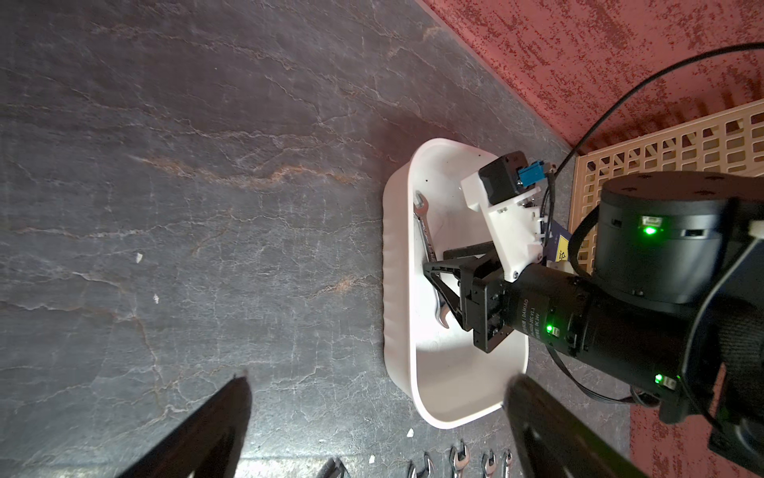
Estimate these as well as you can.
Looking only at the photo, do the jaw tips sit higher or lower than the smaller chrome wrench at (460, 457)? Higher
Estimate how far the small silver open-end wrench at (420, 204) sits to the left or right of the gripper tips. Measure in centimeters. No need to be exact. Right: 5 centimeters
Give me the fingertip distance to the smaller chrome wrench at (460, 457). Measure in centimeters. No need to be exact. 32 centimeters
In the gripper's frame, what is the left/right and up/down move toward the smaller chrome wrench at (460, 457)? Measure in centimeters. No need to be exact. Right: 10 centimeters / down: 28 centimeters
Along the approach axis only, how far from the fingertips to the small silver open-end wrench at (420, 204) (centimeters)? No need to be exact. 24 centimeters
